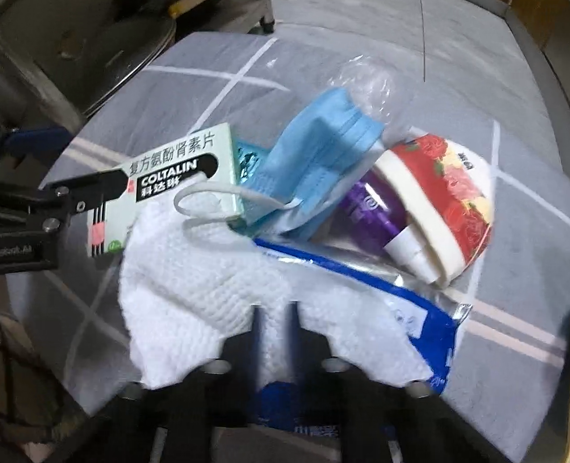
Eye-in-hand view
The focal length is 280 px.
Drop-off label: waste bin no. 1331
- Can you tell how far the blue wrapper at pixel (429, 323) is from the camera? (in metres)
- 0.132 meters
- If you stretched a string from the purple bottle at pixel (370, 214) straight to the blue wrapper at pixel (429, 323), how long would it be? (in metres)
- 0.071 meters
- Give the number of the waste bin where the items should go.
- The items should go in waste bin no. 1331.
- From where this photo was taken, how far away is the red-and-white paper cup at pixel (442, 201)? (in metres)
- 0.147 meters
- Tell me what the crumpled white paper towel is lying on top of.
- It is lying partly on top of a shiny blue packet.
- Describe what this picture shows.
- A pile of used items, including a Coltalin box, a blue face mask, a white paper towel, shiny wrappers and a red floral cup-like item, sits on a grey surface with pale crossing lines, with black gripper parts at the edges.
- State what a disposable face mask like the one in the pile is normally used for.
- Covering the nose and mouth
- Depth comparison between the blue face mask at pixel (316, 148) and the purple bottle at pixel (370, 214): which is farther?
- the purple bottle
